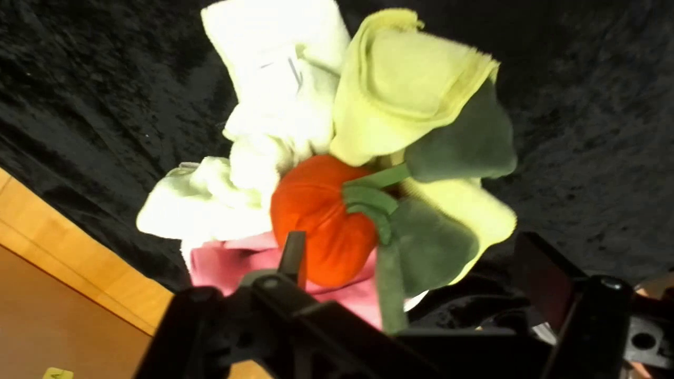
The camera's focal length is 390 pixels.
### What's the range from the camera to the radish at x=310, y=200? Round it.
23 cm

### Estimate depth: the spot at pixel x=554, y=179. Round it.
32 cm

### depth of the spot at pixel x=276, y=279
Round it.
12 cm

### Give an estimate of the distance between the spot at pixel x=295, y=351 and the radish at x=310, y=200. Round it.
14 cm

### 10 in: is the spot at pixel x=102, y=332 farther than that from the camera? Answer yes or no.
yes

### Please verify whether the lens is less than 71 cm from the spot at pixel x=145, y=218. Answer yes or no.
yes

